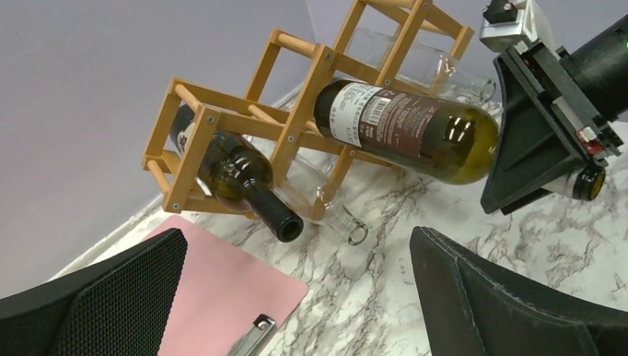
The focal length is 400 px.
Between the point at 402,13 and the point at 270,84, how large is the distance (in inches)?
14.74

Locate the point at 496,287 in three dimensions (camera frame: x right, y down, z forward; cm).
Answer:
(4.1, 2.5, 8.8)

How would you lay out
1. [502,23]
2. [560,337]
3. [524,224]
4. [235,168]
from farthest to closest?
[524,224] → [235,168] → [502,23] → [560,337]

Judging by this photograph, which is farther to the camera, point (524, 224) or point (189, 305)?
point (189, 305)

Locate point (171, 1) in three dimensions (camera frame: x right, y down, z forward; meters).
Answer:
(-0.237, -0.293, 0.666)

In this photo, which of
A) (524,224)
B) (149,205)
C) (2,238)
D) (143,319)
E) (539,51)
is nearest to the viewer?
(143,319)

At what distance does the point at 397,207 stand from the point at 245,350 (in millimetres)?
277

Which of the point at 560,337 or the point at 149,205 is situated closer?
the point at 560,337

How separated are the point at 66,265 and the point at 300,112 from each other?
0.49m

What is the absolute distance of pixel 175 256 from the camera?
5.45 inches

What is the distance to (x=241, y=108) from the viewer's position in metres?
0.55

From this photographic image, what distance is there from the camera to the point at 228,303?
0.51 meters

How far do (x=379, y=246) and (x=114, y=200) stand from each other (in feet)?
1.53

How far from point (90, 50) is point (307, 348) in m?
0.52

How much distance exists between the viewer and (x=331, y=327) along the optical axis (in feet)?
1.48

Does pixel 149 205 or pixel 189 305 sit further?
pixel 149 205

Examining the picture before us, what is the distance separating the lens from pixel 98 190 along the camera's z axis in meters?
0.67

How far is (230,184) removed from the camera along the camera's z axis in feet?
1.40

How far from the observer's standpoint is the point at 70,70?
583mm

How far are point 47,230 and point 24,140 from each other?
0.15m

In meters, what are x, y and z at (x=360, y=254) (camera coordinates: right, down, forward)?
(0.061, 0.099, 0.519)

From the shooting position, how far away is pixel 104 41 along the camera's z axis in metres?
0.61

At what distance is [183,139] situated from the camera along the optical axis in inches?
19.89
